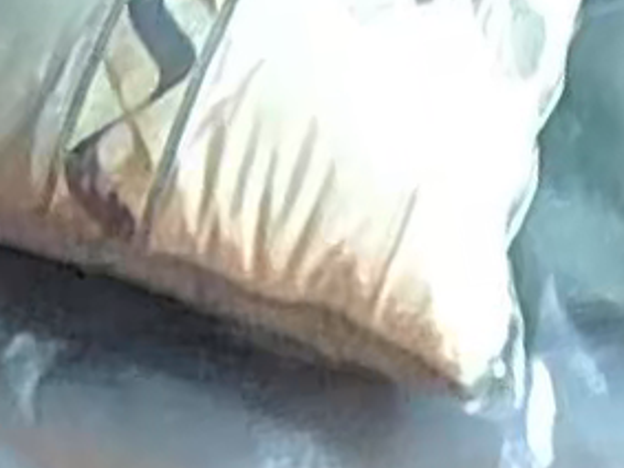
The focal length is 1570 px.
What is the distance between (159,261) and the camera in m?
0.782

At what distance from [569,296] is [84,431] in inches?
10.19

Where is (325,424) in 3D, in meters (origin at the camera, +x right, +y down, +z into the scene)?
(0.007, 0.096, 0.803)

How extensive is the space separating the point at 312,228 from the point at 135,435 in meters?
0.153

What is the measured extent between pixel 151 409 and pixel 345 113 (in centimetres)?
18.7

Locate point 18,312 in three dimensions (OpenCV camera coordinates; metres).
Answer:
(-0.153, 0.041, 0.832)

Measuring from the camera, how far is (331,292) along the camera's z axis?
749 millimetres

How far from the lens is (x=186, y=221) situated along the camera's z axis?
2.496ft

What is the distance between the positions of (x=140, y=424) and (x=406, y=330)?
162 mm

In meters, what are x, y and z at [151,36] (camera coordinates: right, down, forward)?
(-0.080, -0.098, 0.781)

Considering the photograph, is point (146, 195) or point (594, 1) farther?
point (594, 1)

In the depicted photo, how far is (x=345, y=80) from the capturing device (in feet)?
2.507

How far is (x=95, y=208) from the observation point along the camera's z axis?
0.767m

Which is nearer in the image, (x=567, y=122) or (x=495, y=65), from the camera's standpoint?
(x=495, y=65)

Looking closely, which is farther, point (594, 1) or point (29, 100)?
point (594, 1)

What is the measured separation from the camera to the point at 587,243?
0.831 m

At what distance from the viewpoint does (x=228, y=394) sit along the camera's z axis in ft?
2.679

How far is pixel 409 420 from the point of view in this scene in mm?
797

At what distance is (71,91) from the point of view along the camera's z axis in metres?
0.779

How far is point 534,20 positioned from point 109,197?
0.246 metres

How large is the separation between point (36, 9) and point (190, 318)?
0.579 feet
